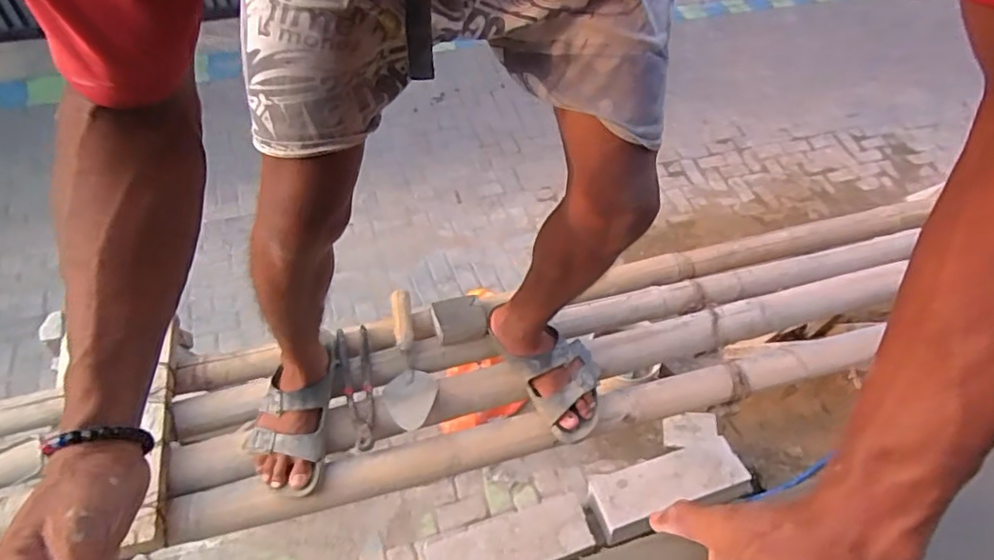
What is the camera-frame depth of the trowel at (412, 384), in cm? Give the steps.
Opposite edges: (407, 292), (396, 424)
Actual size parallel to the image plane ≈ 22.1 cm
Size in pixels = √((407 − 396)² + (424 − 292)²) = 132 px
Focal length ≈ 590 px
Distance = focal length × actual size ÷ size in pixels = 590 × 22.1 ÷ 132 = 98.8 cm
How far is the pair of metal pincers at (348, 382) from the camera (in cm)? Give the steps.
Opposite edges: (339, 328), (359, 452)
Actual size parallel to the image plane ≈ 20.5 cm
Size in pixels = √((359 − 339)² + (452 − 328)²) = 126 px
Distance = focal length × actual size ÷ size in pixels = 590 × 20.5 ÷ 126 = 96.0 cm
